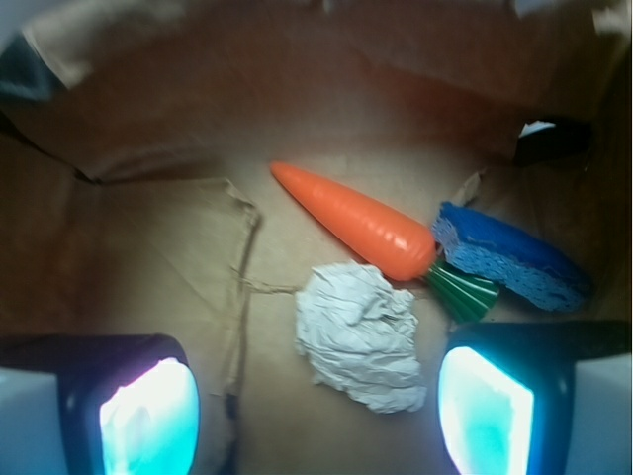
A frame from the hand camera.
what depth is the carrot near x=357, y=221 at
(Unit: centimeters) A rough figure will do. The depth is 15 centimeters.
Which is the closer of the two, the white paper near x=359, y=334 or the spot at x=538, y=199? The white paper near x=359, y=334 is nearer the lens.
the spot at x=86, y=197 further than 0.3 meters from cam No.
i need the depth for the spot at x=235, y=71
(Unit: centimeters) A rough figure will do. Roughly 14 centimeters from the viewpoint.
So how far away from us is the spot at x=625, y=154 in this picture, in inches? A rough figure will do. I'd say 4 inches.
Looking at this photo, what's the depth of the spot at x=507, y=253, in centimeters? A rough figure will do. Around 13 centimeters.
